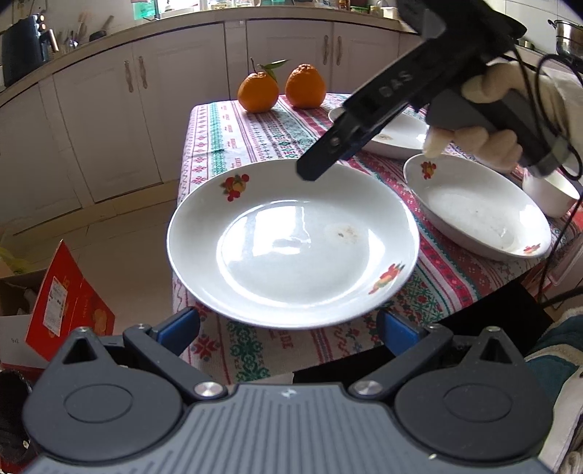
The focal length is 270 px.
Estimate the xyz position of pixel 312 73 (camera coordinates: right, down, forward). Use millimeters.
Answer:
(42, -325, 439)

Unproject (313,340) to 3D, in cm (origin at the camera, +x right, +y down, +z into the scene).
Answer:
(1.4, 5.7, 15.5)

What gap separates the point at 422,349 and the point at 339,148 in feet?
0.40

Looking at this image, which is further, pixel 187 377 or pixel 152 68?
pixel 152 68

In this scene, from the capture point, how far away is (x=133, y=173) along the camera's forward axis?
3.476 feet

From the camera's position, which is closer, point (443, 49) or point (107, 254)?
point (443, 49)

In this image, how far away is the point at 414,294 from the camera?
17.7 cm

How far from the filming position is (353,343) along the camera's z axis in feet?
0.50

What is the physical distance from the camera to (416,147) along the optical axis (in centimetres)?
36.6

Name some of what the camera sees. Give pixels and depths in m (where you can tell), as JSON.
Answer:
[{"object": "small bowl", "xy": [550, 195]}, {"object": "glossy round white plate", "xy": [292, 244], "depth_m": 0.205}]

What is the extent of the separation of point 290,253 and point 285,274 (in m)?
0.02

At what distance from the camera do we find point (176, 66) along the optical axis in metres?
0.82

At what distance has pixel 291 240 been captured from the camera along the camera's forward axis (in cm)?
20.9

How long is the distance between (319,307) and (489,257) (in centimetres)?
15.1

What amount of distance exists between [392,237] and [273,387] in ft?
0.49

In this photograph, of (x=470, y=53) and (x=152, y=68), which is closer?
(x=470, y=53)

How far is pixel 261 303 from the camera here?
6.56 inches

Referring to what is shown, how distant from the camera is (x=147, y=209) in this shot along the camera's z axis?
117.8 cm
